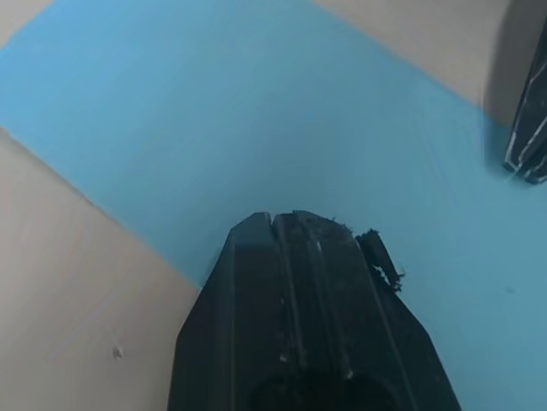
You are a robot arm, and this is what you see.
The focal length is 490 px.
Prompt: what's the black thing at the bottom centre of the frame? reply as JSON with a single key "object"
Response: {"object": "gripper finger"}

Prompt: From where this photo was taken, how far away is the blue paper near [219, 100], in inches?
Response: approximately 4.3 in

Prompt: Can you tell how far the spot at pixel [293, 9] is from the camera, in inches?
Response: approximately 4.9 in

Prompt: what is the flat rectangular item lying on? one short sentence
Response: The blue sheet is lying on a pale beige surface.

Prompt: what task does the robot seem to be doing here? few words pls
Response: Possibly handling a flat blue sheet

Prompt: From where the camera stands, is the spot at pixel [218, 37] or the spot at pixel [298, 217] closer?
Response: the spot at pixel [298, 217]

